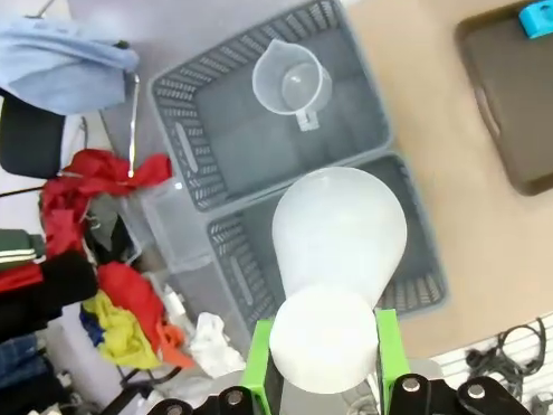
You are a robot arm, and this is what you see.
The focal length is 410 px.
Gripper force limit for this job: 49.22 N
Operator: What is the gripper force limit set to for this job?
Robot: The gripper force limit is 49.22 N.
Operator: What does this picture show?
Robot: A gripper with green fingers holds a white object over two grey baskets, one with a clear jug in it, beside a pile of colourful clothes and a brown tray.
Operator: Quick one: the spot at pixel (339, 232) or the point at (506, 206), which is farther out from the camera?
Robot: the point at (506, 206)
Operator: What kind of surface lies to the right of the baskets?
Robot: A plain tan surface
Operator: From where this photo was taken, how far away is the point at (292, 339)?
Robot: 12.3 centimetres
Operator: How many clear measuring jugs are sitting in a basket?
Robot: There is one clear jug in a basket.
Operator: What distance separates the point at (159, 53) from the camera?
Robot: 165.2 centimetres
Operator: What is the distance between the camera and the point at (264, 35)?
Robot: 55.6 centimetres
